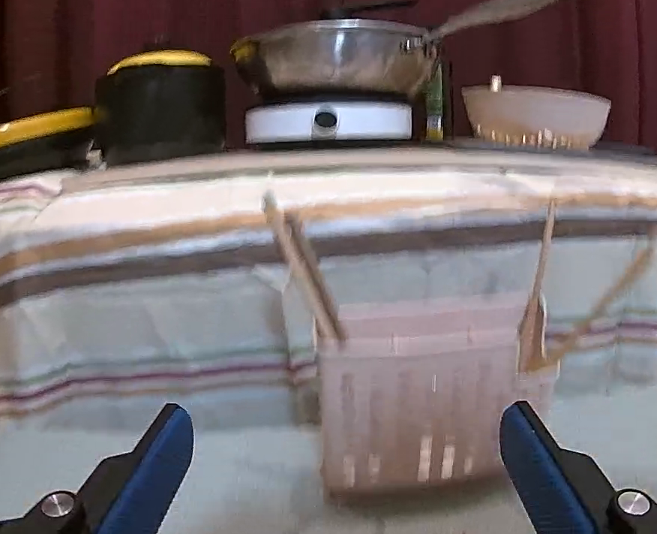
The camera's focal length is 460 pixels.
Of the point at column 280, row 342 and the point at column 258, row 85, the lower depth value goes to the point at column 280, row 342.
From the lens, the point at column 242, row 475 is about 14.3 inches away.
The distance from the camera to the point at column 325, row 29 is 20.5 inches.
The camera's distance to the point at column 59, row 91 comes out to 35.4 inches.
In camera coordinates, the point at column 175, row 55 has a depth of 23.9 inches.
From the lens, the point at column 399, row 341 is about 11.3 inches away.
